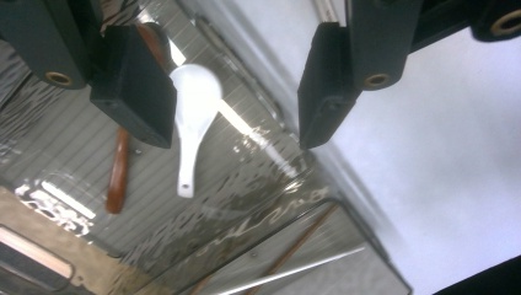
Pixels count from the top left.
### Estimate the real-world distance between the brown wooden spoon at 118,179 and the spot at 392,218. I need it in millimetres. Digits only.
297

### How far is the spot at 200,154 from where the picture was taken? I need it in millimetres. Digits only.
253

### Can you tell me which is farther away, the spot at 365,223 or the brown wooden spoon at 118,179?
spot at 365,223

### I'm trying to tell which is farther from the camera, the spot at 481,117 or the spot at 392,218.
spot at 392,218

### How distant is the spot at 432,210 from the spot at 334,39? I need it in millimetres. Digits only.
314

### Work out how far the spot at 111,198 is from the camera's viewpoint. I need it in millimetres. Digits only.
256

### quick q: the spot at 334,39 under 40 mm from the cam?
No

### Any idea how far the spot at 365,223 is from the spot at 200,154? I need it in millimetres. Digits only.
204

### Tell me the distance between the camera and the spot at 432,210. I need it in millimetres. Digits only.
307

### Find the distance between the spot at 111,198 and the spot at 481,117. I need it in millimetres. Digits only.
367

